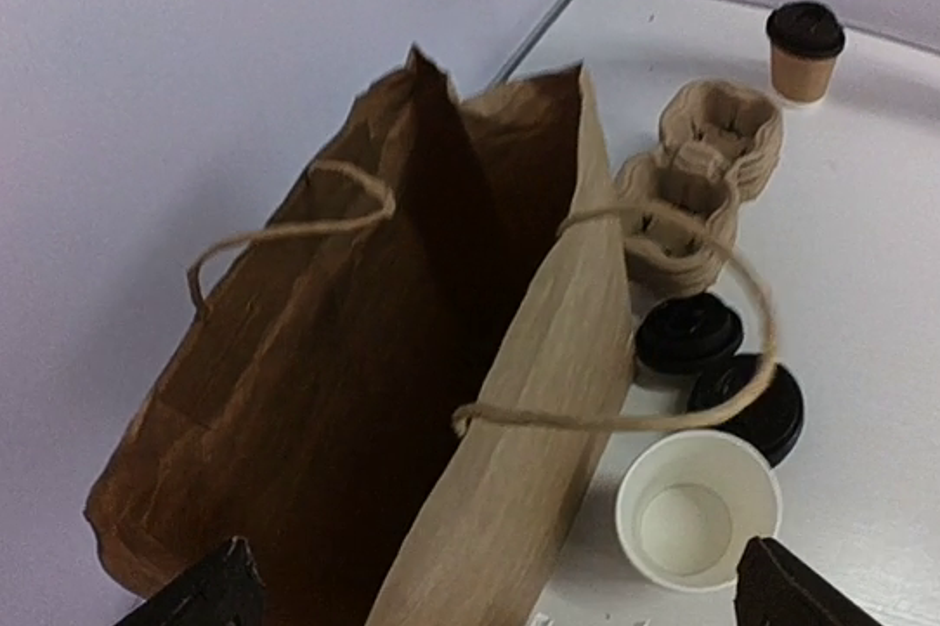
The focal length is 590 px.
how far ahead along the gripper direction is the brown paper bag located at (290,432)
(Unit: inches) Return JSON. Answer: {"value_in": 5.7}
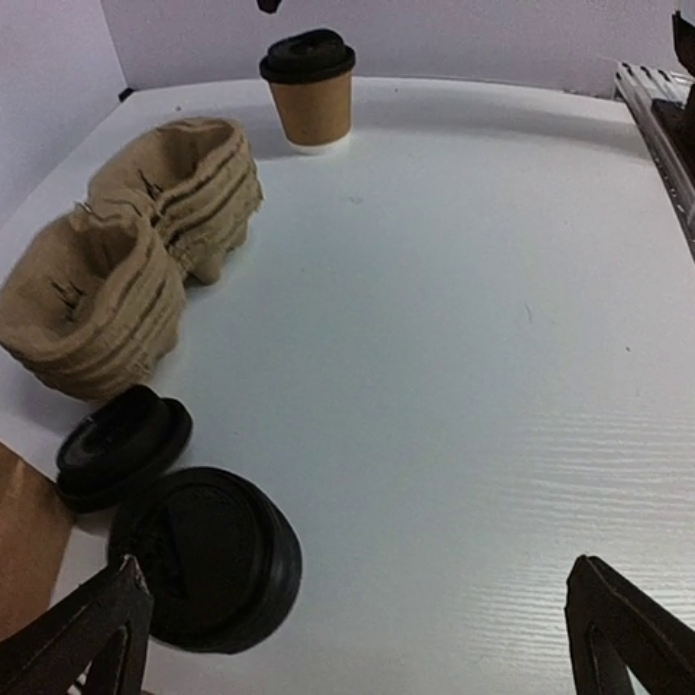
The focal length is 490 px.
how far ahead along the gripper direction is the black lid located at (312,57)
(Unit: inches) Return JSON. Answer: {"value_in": 15.1}
